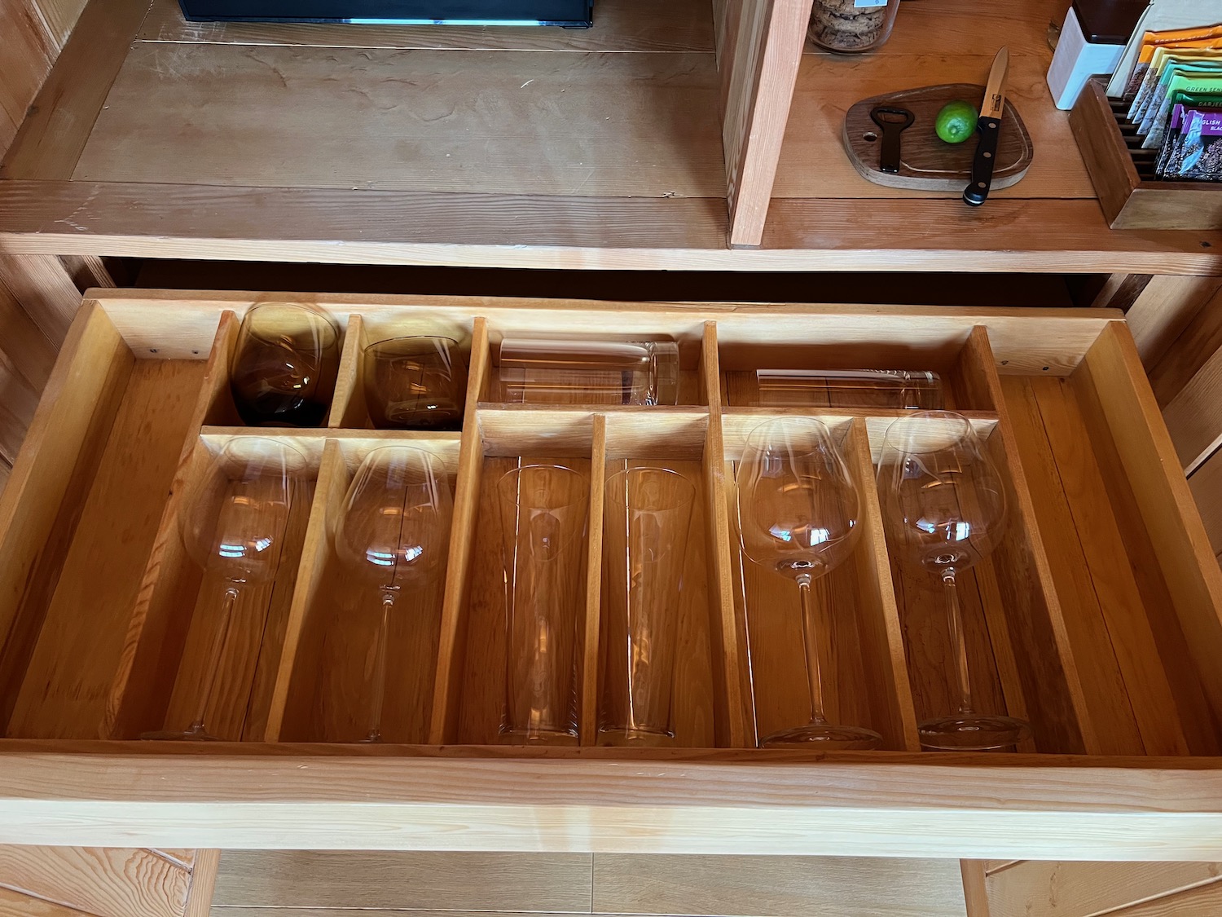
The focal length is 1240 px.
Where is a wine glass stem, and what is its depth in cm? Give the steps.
Location: (811, 648)
Endpoints: (806, 576), (819, 723)
Size in the image = √((819 − 806)² + (723 − 576)²) = 148 px
True size ≈ 9.7 cm
Distance = focal length × true size / size in the image = 1240 × 9.7 / 148 = 81.3 cm
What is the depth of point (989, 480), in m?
0.83
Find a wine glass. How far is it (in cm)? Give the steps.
Location: (947, 543)
Endpoints: (928, 411), (977, 748)
Size in the image = √((977 − 928)² + (748 − 411)²) = 341 px
True size ≈ 23.1 cm
Distance = focal length × true size / size in the image = 1240 × 23.1 / 341 = 84.0 cm
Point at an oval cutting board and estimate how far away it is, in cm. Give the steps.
Location: (926, 144)
Endpoints: (843, 134), (1029, 147)
Size in the image = √((1029 − 843)² + (147 − 134)²) = 186 px
True size ≈ 13.9 cm
Distance = focal length × true size / size in the image = 1240 × 13.9 / 186 = 92.7 cm
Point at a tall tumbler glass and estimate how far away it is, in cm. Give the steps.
Location: (542, 599)
Endpoints: (540, 741), (542, 465)
Size in the image = √((542 − 540)² + (741 − 465)²) = 276 px
True size ≈ 18.5 cm
Distance = focal length × true size / size in the image = 1240 × 18.5 / 276 = 83.1 cm
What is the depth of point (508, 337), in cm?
92.1
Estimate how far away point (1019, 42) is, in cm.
101.6
